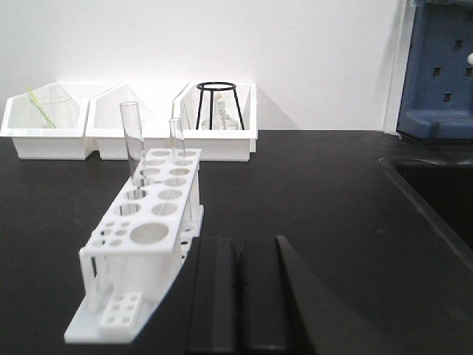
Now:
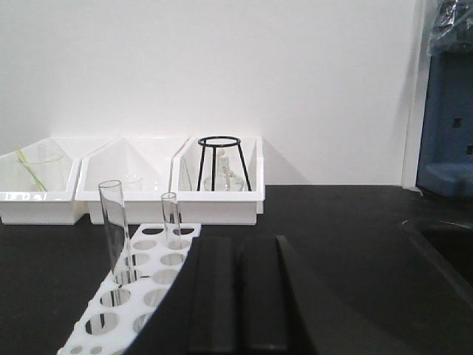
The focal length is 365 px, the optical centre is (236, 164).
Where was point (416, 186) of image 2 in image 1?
[396, 130]
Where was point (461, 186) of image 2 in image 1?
[435, 129]
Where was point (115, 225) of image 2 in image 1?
[134, 137]
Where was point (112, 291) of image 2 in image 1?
[134, 190]
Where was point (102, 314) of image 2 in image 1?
[127, 205]
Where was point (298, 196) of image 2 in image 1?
[288, 139]
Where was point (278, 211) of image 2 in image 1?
[269, 151]
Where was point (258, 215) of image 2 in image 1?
[251, 153]
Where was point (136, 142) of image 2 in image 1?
[137, 87]
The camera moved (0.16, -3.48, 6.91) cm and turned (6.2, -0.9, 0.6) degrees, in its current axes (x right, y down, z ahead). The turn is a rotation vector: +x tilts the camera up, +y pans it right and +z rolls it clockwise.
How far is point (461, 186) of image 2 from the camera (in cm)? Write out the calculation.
In image 1: (435, 129)
Lens distortion: small
Corrected for the turn = (435, 129) rotated by (-6.2, 0.9, -0.6) degrees = (441, 166)
Disparity in x = 441 − 461 = -20 px
Pixels from centre = 441 − 236 = 205 px
Depth = (focal length × move right − pixels from centre × move ahead) / disparity = (365 × 0.16 − 205 × 6.91) / (-20) = (58.4 − 1416.55) / (-20) = -1358.15 / (-20) = 67.9 cm
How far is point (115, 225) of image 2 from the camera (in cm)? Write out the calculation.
In image 1: (134, 137)
Lens distortion: small
Corrected for the turn = (134, 137) rotated by (-6.2, 0.9, -0.6) degrees = (140, 178)
Disparity in y = 178 − 225 = -47 px
Pixels from centre = 178 − 164 = 14 px
Depth = (focal length × move down − pixels from centre × move ahead) / disparity = (365 × (-3.48) − 14 × 6.91) / (-47) = (-1270.2 − 96.74) / (-47) = -1366.94 / (-47) = 29.1 cm
